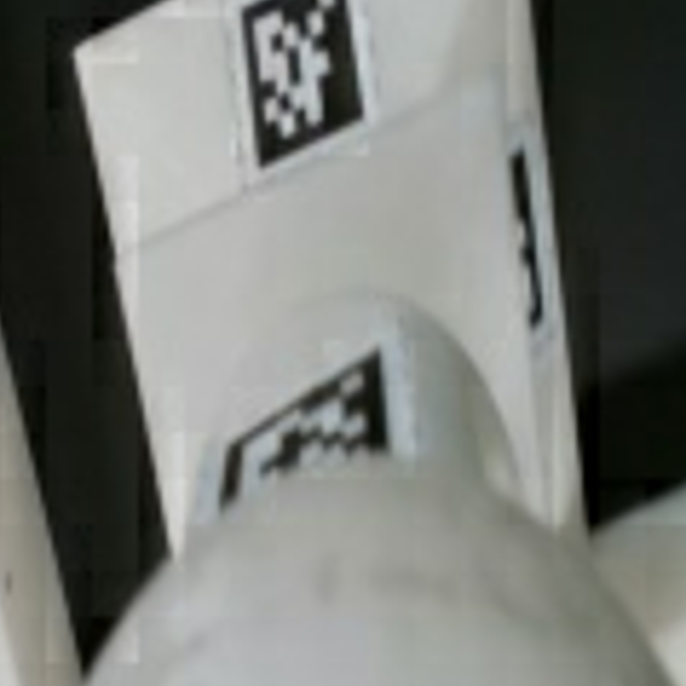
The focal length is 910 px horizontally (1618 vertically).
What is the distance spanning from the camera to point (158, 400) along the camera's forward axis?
0.427ft

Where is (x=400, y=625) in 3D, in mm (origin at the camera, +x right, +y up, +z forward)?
(4, -10, 59)

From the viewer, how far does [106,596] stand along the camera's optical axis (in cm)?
20.3

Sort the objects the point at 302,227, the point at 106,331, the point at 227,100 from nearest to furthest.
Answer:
1. the point at 302,227
2. the point at 227,100
3. the point at 106,331

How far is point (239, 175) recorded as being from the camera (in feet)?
0.559

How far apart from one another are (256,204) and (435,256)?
0.025 meters

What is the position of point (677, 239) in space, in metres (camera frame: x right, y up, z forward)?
(0.069, 0.012, 0.194)

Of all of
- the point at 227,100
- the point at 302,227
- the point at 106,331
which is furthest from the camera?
the point at 106,331

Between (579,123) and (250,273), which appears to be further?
(579,123)

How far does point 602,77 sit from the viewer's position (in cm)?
18.8

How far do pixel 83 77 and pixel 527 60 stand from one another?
0.278 feet

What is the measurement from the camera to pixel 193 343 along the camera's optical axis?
0.129m

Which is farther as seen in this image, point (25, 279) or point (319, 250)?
point (25, 279)

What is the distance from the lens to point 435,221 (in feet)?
0.422

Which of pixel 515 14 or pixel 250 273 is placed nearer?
pixel 250 273

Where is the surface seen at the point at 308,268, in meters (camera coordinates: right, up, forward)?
(-0.005, 0.006, 0.128)

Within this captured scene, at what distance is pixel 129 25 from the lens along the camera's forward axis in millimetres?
175

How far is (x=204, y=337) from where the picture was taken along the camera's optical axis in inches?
5.08

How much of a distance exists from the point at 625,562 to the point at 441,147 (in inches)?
3.54

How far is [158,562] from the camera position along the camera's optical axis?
7.94 inches

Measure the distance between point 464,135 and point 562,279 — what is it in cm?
7.4

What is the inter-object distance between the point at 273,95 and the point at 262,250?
0.047 metres
